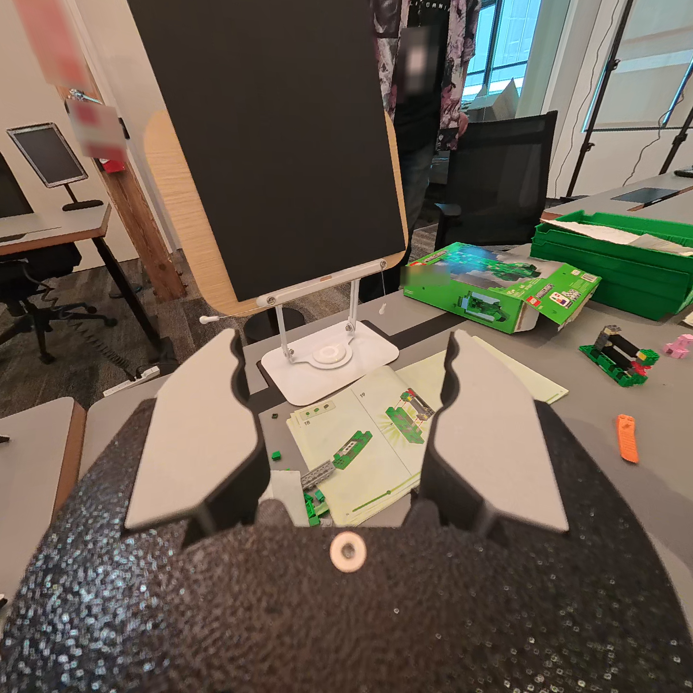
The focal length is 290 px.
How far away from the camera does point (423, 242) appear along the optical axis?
9.990ft

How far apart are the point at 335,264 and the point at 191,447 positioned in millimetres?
398

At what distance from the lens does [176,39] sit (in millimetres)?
302

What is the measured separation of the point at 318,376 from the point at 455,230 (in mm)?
1307

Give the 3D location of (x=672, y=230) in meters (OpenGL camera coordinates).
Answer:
(0.711, 0.253, -0.647)

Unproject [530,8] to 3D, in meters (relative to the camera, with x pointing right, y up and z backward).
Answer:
(2.132, 3.912, -3.438)

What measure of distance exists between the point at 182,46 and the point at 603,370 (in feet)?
2.319

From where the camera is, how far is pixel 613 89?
3131mm

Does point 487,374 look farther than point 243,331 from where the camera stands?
No

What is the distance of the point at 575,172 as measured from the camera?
1584mm

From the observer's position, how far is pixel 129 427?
3.00 inches

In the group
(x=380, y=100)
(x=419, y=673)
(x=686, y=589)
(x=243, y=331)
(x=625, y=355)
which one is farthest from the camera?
(x=243, y=331)

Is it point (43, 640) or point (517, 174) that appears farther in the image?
point (517, 174)

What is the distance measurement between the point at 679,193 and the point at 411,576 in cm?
151.9

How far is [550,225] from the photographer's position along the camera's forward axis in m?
0.696

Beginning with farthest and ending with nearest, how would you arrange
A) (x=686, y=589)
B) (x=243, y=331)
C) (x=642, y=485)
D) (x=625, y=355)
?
(x=243, y=331), (x=625, y=355), (x=642, y=485), (x=686, y=589)

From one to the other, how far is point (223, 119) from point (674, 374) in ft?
2.395

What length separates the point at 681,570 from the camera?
0.891 feet

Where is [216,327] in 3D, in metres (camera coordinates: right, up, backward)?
(-0.860, 0.122, -1.940)

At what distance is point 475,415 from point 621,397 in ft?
1.681

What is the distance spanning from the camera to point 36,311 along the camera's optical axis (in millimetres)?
1818

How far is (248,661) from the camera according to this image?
0.039 m
